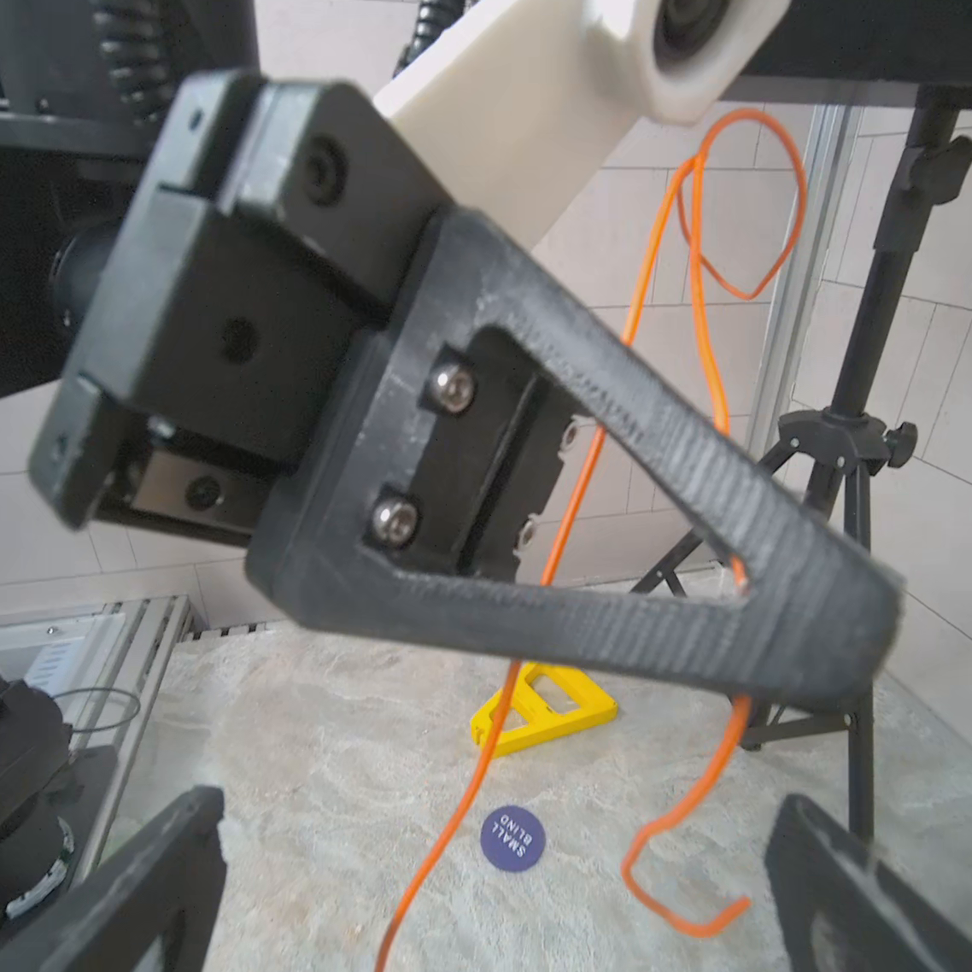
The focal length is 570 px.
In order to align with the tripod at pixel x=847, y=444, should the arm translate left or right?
right
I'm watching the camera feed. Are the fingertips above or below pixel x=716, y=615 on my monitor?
Below
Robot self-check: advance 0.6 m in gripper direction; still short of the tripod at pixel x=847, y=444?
No
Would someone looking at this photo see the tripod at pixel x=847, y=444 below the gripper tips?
No
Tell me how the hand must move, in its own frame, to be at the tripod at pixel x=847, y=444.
Right by 0.223 m, down by 0.049 m, forward by 0.273 m
